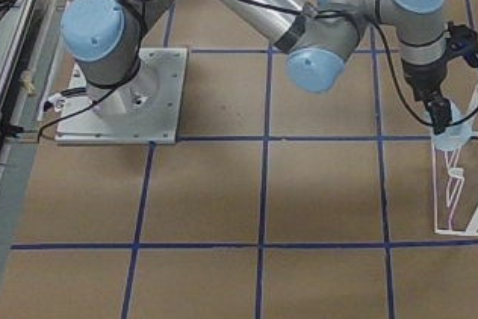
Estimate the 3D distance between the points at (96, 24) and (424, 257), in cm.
74.4
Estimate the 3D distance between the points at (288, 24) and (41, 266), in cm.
66.8
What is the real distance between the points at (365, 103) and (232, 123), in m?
0.293
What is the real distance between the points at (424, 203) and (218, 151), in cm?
43.5
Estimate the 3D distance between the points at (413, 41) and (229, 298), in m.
0.554
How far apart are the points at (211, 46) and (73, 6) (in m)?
0.337
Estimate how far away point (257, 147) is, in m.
1.170
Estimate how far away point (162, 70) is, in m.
1.250
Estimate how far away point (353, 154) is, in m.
1.158
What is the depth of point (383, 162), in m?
1.149
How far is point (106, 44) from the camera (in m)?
1.029
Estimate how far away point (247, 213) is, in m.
1.094
